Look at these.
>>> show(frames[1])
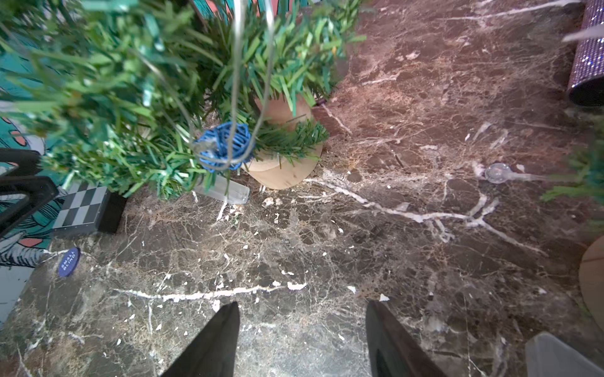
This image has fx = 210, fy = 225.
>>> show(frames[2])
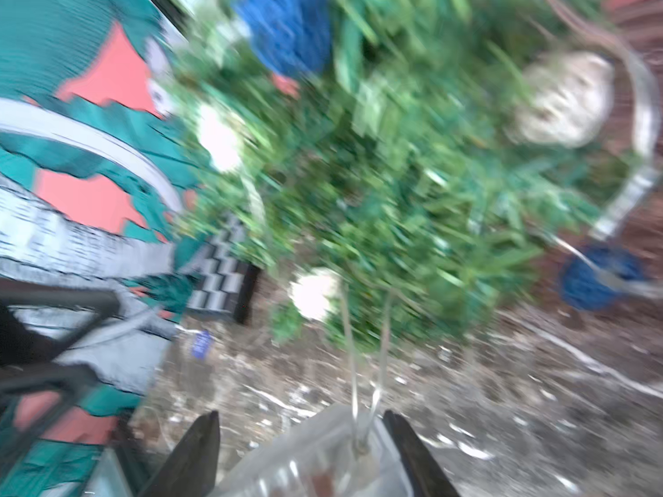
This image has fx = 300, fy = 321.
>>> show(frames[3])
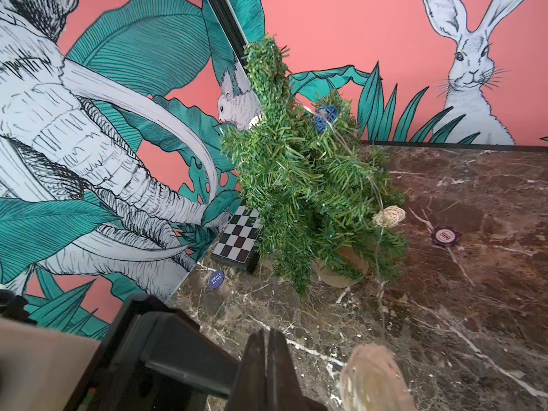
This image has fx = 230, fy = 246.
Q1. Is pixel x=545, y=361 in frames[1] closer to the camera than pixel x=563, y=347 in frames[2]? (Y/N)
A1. Y

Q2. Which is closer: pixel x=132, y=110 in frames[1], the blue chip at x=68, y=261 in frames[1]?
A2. pixel x=132, y=110 in frames[1]

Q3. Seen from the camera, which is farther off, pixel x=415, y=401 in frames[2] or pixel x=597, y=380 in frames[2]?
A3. pixel x=415, y=401 in frames[2]

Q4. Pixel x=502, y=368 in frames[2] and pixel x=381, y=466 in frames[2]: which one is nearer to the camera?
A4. pixel x=381, y=466 in frames[2]

